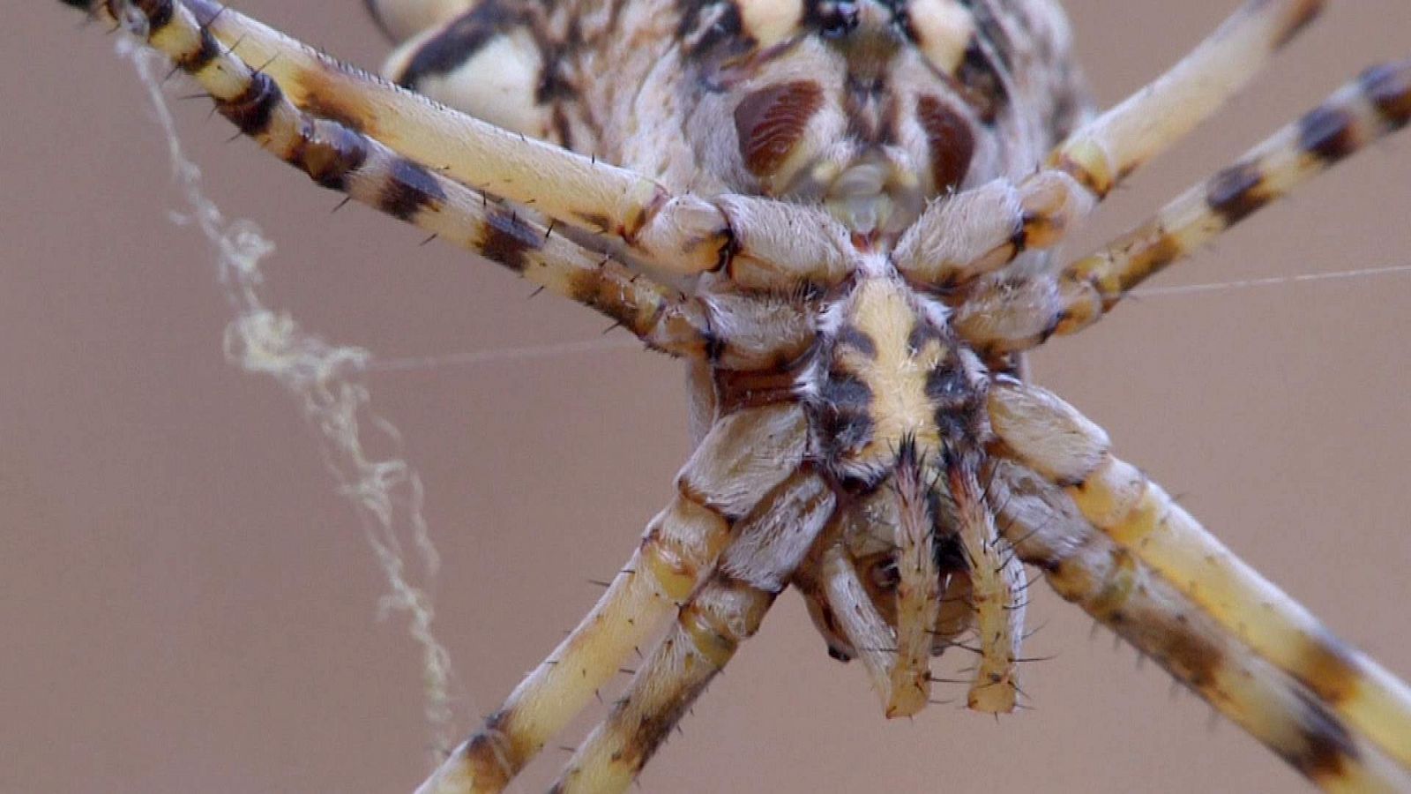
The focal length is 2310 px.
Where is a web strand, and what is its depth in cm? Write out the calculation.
Location: (322, 408)
Opposite edges: (124, 40), (451, 735)
Size in pixels = sqrt((451 - 124)**2 + (735 - 40)**2) = 768 px
Real size ~ 1.4 cm
Distance = focal length * real size / size in pixels = 2310 * 1.4 / 768 = 4.2 cm
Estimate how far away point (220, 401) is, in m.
0.053
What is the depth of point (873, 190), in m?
0.031
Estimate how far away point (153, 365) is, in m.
0.052
